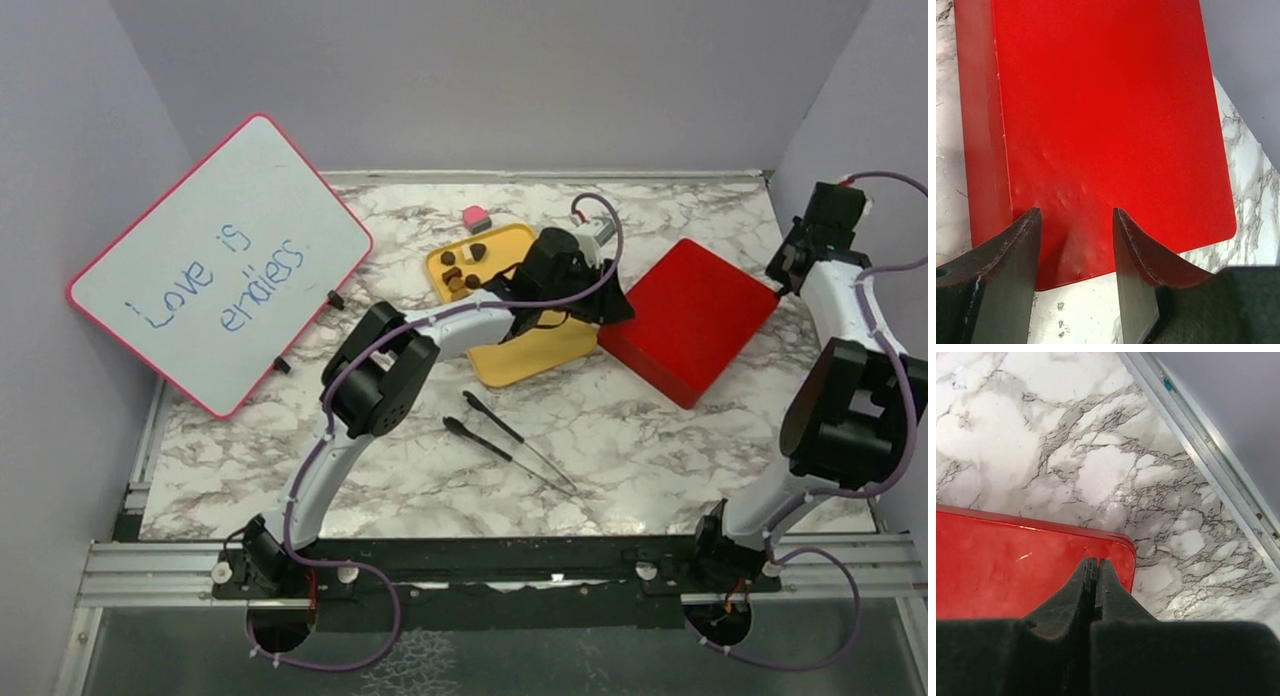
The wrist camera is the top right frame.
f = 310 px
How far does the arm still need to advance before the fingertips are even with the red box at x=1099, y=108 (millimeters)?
That'd be 72 mm.
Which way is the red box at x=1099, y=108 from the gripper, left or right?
The red box at x=1099, y=108? right.
